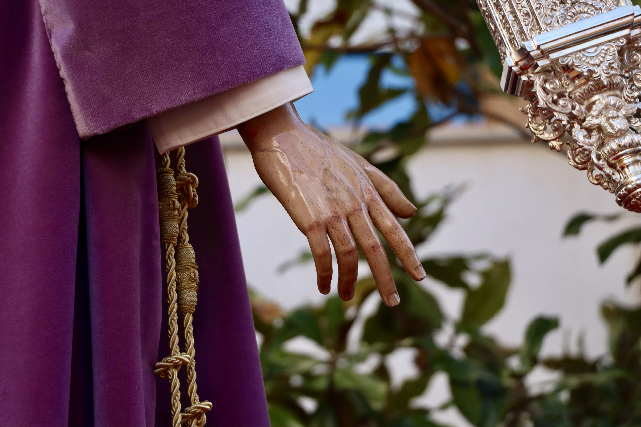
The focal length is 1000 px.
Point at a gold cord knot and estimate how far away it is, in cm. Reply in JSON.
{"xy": [168, 206], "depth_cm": 88.8}
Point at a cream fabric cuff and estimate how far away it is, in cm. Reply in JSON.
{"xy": [227, 109], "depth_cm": 83.5}
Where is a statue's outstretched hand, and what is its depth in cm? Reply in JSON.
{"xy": [332, 200], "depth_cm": 81.6}
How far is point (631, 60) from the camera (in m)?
0.858
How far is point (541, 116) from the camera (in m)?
0.864
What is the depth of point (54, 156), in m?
0.815
